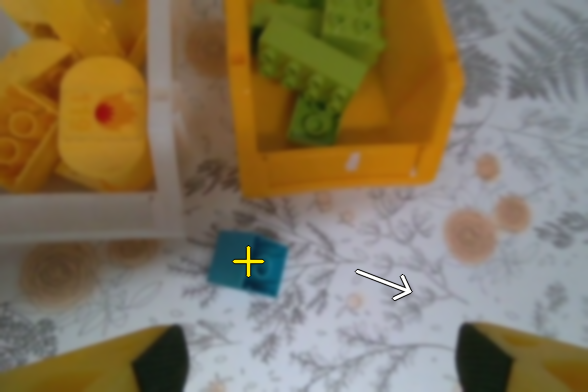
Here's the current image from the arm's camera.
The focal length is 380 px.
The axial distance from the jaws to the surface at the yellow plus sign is 100 mm.
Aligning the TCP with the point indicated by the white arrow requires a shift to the right.
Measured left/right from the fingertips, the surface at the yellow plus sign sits 38 mm left.
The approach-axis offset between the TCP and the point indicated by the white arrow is 130 mm.
